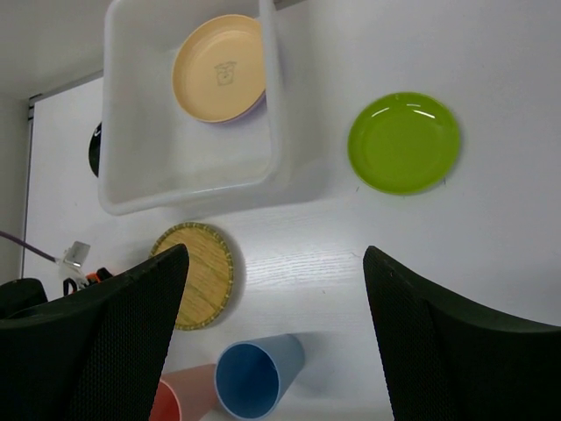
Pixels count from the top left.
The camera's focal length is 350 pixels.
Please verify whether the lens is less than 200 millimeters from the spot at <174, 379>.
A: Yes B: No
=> B: No
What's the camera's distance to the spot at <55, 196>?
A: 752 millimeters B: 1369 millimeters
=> A: 752 millimeters
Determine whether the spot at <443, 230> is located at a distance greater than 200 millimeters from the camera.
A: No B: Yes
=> B: Yes
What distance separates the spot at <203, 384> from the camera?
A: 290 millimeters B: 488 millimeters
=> B: 488 millimeters
